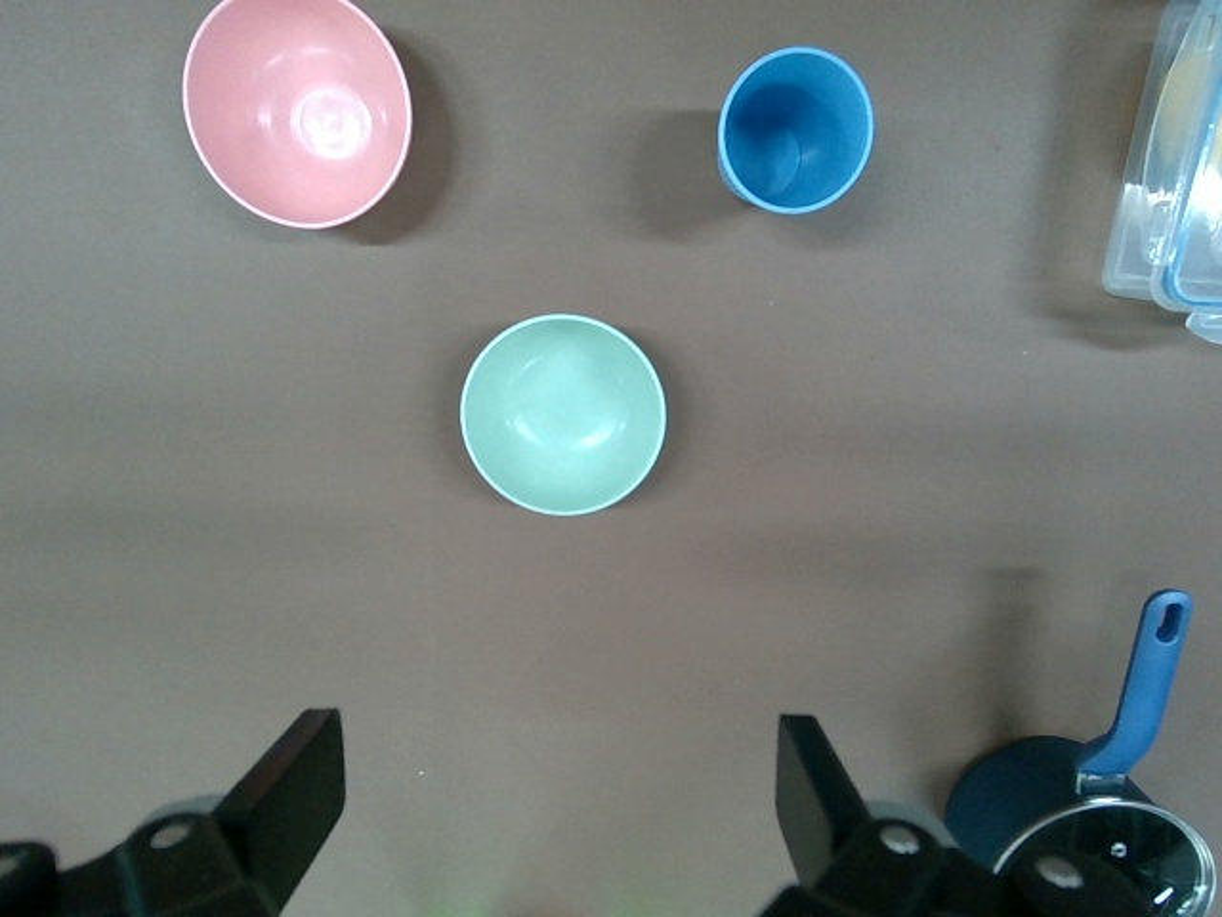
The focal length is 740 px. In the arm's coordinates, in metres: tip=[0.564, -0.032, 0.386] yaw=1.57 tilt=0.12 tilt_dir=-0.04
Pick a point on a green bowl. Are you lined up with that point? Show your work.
Green bowl: pixel (562, 413)
Where the gripper would land: (597, 420)
Error right in the picture: about -0.025 m
Error up in the picture: about 0.005 m
Picture right, in the arm's axes = (cos(yaw), sin(yaw)) = (cos(1.57), sin(1.57)) = (0.001, 1.000)
Picture up, in the arm's axes = (-sin(yaw), cos(yaw)) = (-1.000, 0.001)
Move = error right * picture right + error up * picture up = -0.025 * (0.001, 1.000) + 0.005 * (-1.000, 0.001) = (-0.005, -0.025) m
Goal = tip + move = (0.564, -0.032) + (-0.005, -0.025) = (0.559, -0.057) m
Length of the move = sqrt((-0.005)^2 + (-0.025)^2) = 0.025 m
Lined up (within 0.02 m)? 0.025 >= 0.02, so no
